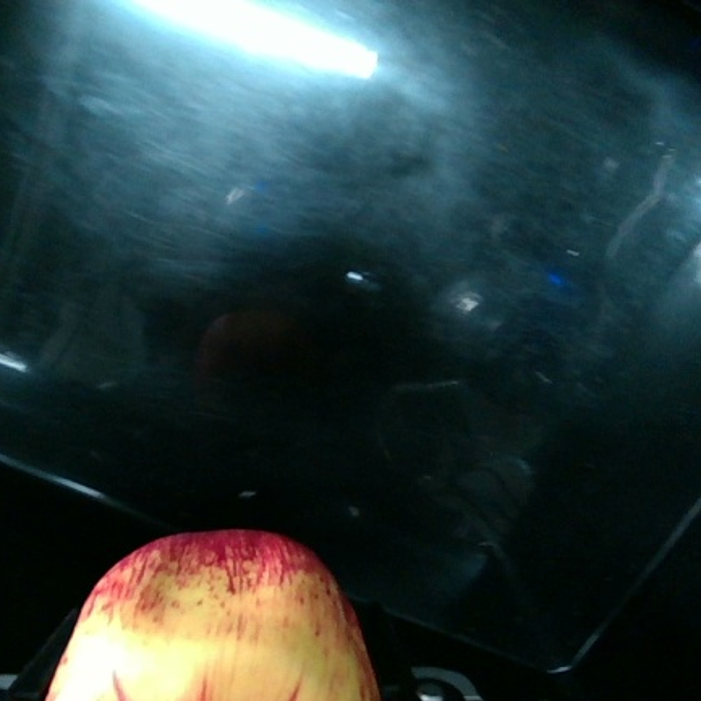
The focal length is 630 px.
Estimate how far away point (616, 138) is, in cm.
18.4
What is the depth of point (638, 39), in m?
0.175
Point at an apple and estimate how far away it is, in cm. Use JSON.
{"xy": [217, 662], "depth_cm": 10.6}
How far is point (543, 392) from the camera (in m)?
0.213
